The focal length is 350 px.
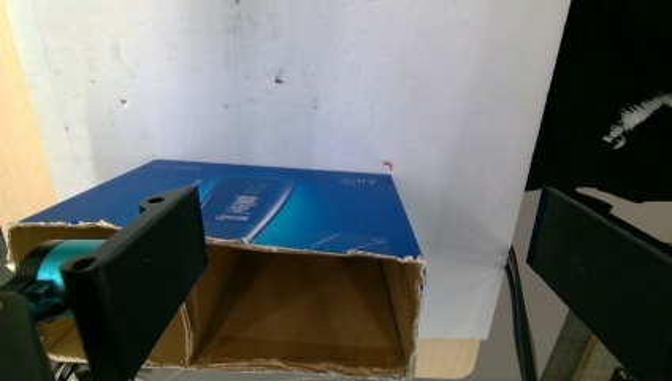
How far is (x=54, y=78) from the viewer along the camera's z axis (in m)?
0.330

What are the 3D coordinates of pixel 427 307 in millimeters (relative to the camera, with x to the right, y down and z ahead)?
(110, 141, 417)

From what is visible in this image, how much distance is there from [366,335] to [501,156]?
0.733 feet

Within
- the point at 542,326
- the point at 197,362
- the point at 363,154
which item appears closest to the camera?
the point at 197,362

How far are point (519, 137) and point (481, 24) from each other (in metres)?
0.115

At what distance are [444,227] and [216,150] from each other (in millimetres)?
257

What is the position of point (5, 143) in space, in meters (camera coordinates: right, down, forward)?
(-0.342, -0.048, 0.353)

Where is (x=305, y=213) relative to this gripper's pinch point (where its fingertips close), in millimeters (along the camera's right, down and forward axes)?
(-32, 9, 136)

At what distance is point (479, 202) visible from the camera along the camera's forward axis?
1.209 ft

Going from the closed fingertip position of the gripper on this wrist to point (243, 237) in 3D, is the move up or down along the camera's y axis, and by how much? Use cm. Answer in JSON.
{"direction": "down", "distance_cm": 2.1}

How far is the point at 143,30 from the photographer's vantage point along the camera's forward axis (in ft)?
1.031

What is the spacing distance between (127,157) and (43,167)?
9.4 centimetres

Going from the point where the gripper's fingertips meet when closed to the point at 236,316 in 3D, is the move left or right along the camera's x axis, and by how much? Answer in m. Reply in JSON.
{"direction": "left", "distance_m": 0.090}

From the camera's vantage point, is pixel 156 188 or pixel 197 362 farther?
pixel 156 188

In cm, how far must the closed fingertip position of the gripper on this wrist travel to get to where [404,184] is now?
25.7

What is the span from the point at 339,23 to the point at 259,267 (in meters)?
0.246

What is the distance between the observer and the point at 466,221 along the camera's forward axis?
0.376 metres

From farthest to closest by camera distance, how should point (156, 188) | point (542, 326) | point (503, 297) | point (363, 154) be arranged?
point (542, 326) > point (503, 297) > point (363, 154) > point (156, 188)

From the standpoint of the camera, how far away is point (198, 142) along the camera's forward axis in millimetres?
349

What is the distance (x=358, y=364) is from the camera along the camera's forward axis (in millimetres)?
241

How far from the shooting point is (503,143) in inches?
13.63

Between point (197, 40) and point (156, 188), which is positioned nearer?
point (156, 188)

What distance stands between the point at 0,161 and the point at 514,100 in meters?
0.529

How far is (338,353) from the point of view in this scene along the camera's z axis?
0.816 ft

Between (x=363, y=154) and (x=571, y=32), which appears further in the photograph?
(x=571, y=32)

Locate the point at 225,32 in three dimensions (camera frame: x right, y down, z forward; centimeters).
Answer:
(-10.1, -14.5, 31.4)

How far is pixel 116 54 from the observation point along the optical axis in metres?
0.322
